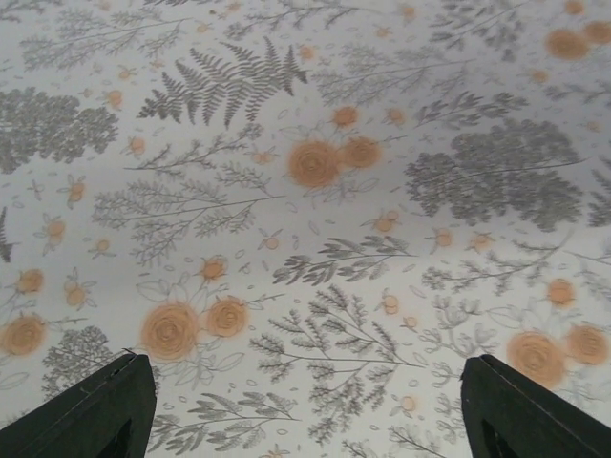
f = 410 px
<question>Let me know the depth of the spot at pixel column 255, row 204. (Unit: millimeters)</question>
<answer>Approximately 332 millimeters</answer>
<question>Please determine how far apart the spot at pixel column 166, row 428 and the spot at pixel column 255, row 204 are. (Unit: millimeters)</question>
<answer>Approximately 171 millimeters</answer>
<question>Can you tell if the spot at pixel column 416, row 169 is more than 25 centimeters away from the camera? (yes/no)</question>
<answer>Yes</answer>
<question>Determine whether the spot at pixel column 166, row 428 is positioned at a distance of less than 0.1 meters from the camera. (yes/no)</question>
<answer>No</answer>
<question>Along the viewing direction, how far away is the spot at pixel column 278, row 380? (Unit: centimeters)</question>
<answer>Approximately 28.2 centimeters</answer>
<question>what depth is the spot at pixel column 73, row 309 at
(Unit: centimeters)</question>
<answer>Approximately 29.9 centimeters</answer>
